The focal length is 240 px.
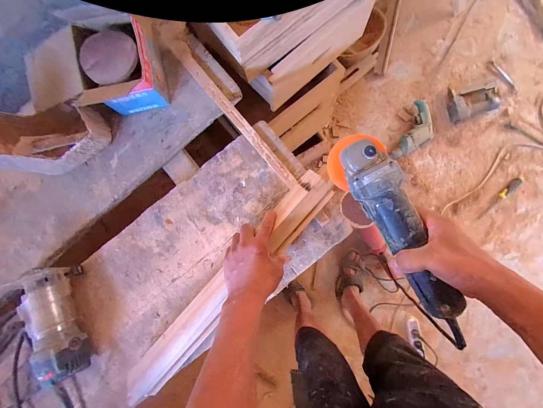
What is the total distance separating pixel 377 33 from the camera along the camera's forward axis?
106.9cm

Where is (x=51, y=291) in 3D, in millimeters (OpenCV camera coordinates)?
(-441, 175, 491)

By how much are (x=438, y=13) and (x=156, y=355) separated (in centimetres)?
167.2

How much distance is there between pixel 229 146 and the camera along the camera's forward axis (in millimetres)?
511

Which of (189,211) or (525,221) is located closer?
(189,211)

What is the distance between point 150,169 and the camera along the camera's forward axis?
0.541 m

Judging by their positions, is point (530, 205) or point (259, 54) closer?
point (259, 54)

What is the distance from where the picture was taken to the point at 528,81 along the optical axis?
3.668 feet

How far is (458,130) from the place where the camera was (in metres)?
1.138

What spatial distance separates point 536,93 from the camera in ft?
3.660

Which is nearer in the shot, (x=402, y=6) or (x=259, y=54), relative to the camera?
(x=259, y=54)

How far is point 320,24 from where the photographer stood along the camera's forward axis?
57.3 centimetres

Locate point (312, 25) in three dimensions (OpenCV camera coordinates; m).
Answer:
(0.093, -0.409, 0.559)

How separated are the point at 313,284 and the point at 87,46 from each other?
1.104 m

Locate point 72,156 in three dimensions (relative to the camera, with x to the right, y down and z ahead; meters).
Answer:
(-0.391, -0.093, 0.481)

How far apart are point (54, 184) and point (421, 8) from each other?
1558 millimetres

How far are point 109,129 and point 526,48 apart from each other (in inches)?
67.79

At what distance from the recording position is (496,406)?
114.3cm

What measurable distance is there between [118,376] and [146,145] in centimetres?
50.3

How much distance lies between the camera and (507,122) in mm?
1123

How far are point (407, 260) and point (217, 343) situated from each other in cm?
27.0
